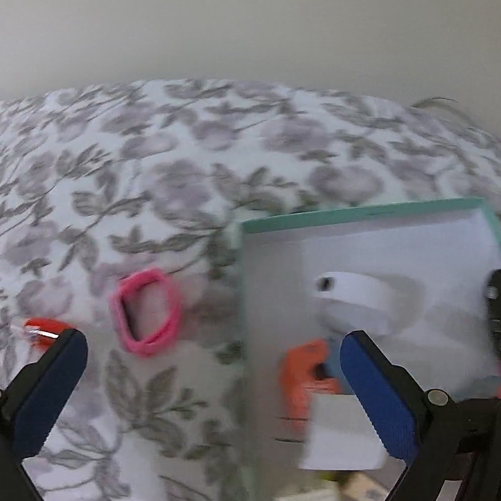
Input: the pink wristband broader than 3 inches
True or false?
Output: false
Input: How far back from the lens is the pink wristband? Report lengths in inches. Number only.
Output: 8.9
